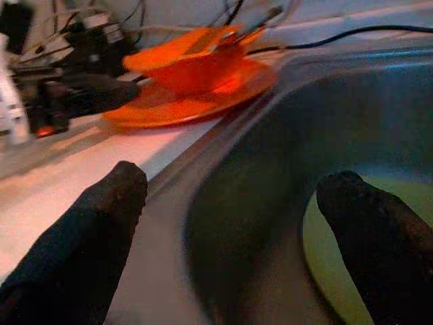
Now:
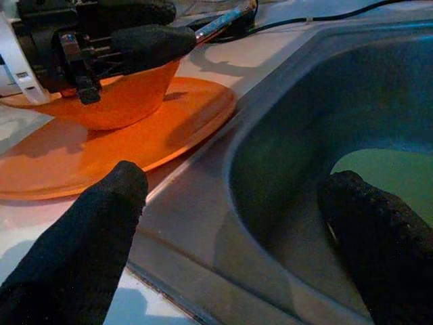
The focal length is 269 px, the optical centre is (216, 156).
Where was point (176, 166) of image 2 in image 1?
hidden
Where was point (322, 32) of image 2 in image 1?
[293, 60]
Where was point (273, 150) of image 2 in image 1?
[245, 182]
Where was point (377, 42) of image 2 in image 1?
[348, 70]
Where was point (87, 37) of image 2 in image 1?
moved
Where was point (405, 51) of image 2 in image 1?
[375, 79]
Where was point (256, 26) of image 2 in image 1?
hidden
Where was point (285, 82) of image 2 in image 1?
[257, 111]
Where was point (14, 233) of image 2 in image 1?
out of view
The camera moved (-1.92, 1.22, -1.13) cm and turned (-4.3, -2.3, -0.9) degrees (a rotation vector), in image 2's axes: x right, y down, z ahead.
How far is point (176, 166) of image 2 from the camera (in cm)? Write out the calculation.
Same point in image 1: hidden, so can't triangulate
Depth ≈ 20.4 cm
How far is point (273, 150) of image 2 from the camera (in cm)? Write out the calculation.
Same point in image 1: (245, 182)
Lens distortion: small
With the camera's turn undone = (245, 182) rotated by (4.3, 2.3, 0.9) degrees = (256, 162)
Parallax in x = 256 - 273 = -17 px
Pixels from centre = 256 - 216 = 40 px
Depth = (focal length · move right - pixels from centre · move ahead) / parallax = (269 · (-1.92) - 40 · (-1.13)) / (-17) = (-516.48 - (-45.2)) / (-17) = -471.28 / (-17) = 27.7 cm
